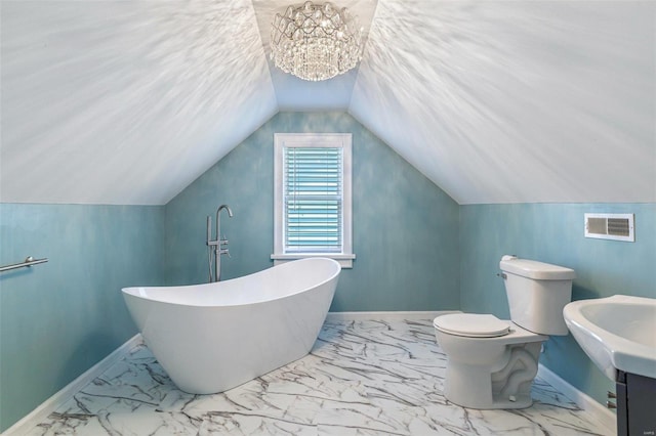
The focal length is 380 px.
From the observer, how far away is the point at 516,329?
2229 millimetres

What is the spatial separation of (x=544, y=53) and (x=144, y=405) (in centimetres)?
266

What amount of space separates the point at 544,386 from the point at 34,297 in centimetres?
308

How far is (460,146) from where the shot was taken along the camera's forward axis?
2633 mm

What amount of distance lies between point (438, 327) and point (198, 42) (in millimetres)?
2011

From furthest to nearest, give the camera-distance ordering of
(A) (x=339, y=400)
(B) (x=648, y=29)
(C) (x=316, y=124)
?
(C) (x=316, y=124)
(A) (x=339, y=400)
(B) (x=648, y=29)

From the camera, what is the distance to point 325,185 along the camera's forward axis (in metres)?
3.91

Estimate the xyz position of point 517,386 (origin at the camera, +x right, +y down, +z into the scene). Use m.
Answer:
(1.11, 0.99, 2.22)

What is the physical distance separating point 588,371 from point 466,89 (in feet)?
5.60

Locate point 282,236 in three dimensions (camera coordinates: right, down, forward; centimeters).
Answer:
(-47, 19, 384)

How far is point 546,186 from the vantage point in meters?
2.31

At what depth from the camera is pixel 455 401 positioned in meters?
2.21

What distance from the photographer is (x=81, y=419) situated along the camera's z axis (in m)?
2.05

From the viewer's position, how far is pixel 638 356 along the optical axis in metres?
0.92

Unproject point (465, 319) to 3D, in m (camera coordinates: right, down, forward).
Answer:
(0.84, 0.62, 2.28)

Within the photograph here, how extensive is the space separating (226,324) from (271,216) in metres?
1.75

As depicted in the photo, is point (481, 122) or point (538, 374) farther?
point (538, 374)

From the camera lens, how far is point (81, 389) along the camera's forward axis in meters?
2.37

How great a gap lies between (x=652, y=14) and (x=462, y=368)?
1.83m

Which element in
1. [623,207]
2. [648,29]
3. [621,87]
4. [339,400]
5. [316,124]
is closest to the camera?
[648,29]

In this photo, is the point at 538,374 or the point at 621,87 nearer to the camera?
the point at 621,87

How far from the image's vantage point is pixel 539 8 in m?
1.27

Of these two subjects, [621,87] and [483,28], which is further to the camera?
[483,28]
